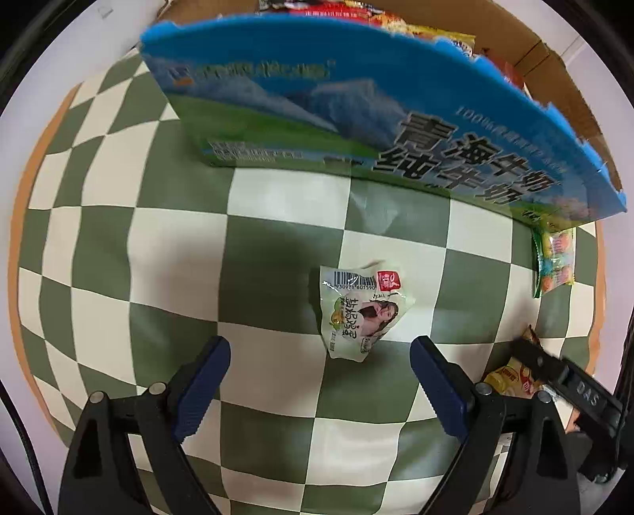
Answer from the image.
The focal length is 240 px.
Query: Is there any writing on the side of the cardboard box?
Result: Yes, large Chinese characters.
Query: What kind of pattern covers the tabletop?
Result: It has a checkerboard pattern of dark green and cream squares.
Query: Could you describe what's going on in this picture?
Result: A black gripper with two fingers reaches over a round table, with a small white packet lying between the fingers. A blue cardboard box holding colourful packets stands at the top, and a couple more packets lie toward the right side.
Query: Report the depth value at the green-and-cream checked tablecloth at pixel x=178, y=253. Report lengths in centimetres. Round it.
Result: From where the picture was taken, the green-and-cream checked tablecloth at pixel x=178, y=253 is about 14 cm away.
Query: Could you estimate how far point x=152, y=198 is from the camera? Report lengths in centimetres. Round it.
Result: Point x=152, y=198 is at a depth of 14 cm.
